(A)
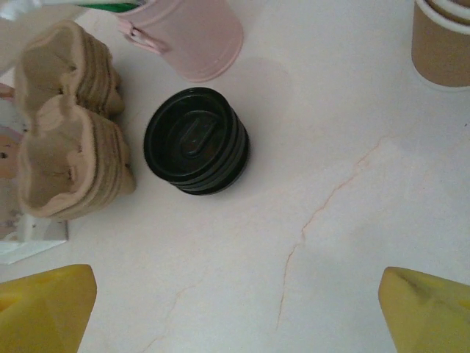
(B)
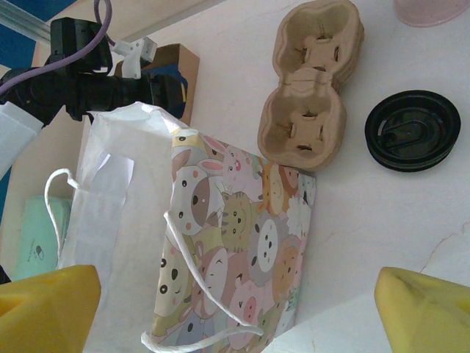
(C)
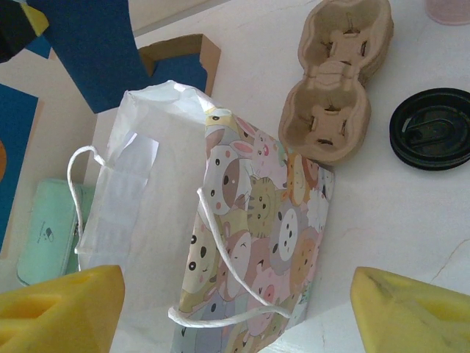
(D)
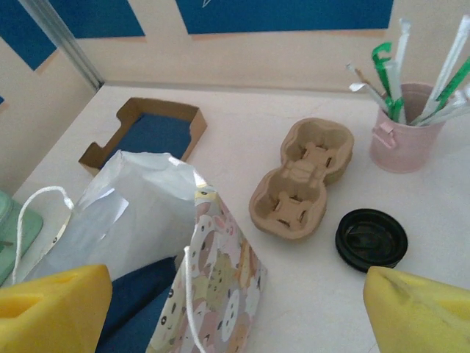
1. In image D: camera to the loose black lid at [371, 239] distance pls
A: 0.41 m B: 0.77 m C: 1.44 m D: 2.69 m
A
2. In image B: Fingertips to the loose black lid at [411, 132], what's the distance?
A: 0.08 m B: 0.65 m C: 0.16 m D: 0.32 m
D
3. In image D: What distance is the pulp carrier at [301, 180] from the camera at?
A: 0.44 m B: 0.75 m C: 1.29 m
A
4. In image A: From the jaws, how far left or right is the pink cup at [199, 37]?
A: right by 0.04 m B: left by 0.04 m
B
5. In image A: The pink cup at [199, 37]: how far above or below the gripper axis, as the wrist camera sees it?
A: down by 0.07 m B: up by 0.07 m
B
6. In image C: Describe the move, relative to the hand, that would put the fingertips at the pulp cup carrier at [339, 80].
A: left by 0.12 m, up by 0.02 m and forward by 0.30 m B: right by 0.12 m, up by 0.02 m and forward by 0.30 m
B
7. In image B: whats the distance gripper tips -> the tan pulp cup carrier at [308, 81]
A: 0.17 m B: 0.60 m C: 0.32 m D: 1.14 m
C
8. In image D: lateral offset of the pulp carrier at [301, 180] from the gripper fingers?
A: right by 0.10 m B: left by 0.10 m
A
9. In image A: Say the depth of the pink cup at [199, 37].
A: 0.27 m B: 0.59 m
A
